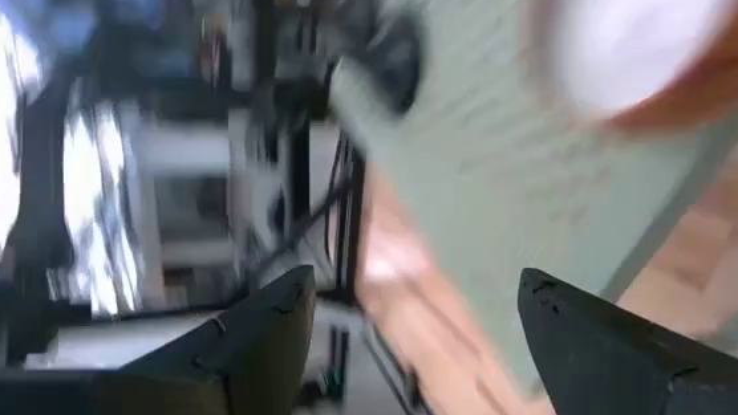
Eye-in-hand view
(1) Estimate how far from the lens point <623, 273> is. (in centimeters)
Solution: 13.6 centimeters
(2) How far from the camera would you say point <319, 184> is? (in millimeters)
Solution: 1027 millimeters
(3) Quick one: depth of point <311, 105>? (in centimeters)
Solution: 69.1 centimeters
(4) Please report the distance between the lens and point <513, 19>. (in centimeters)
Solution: 17.5 centimeters
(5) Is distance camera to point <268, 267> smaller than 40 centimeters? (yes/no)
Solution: no
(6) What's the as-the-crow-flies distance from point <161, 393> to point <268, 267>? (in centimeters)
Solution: 73.5 centimeters
